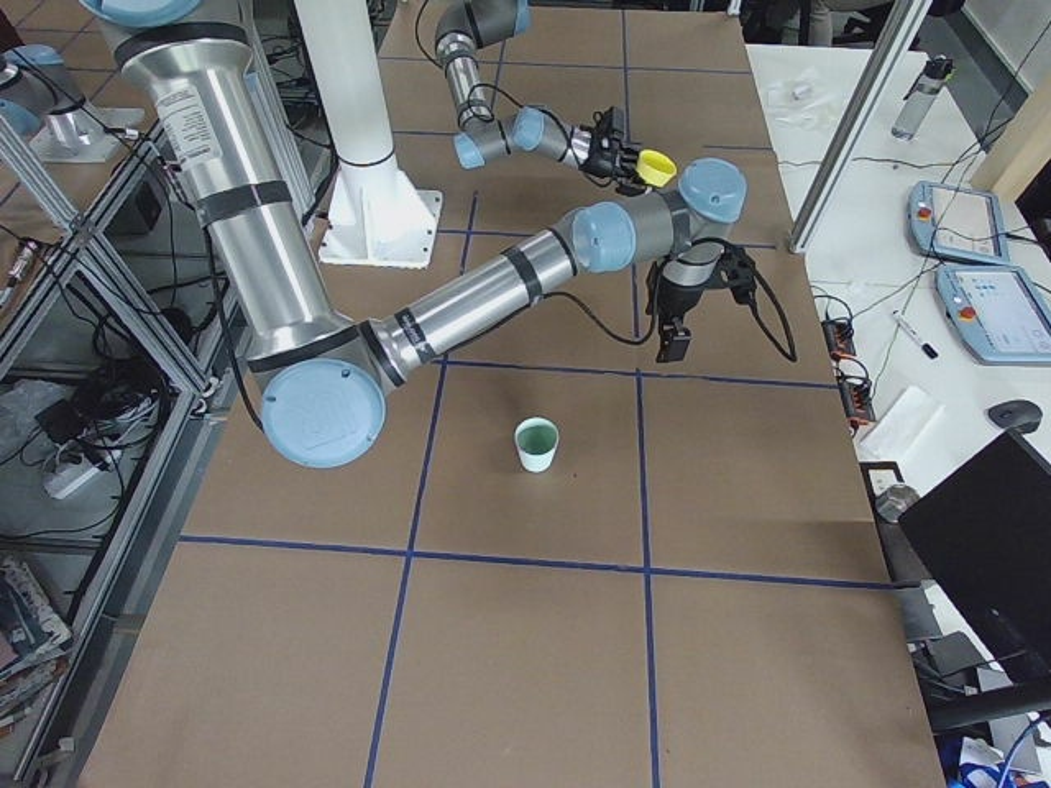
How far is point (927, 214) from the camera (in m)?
1.63
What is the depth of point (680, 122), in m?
1.77
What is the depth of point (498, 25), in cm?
144.7
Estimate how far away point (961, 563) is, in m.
0.89
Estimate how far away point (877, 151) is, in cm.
185.5
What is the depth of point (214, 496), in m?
1.08
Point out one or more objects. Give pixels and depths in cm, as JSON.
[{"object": "white pedestal column", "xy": [375, 214], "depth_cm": 136.9}, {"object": "orange black power strip", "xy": [851, 380], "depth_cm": 130.6}, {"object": "aluminium frame post", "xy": [902, 25], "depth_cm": 101.6}, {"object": "stack of magazines", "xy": [35, 637], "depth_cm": 152.0}, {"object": "clear water bottle", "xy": [940, 68], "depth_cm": 174.0}, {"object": "black monitor", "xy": [982, 529], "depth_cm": 82.6}]
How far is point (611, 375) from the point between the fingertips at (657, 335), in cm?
28.2
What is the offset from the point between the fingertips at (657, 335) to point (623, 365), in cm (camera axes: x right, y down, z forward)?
-0.7, 3.7, 29.5
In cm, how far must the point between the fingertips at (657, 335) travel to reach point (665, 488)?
29.9
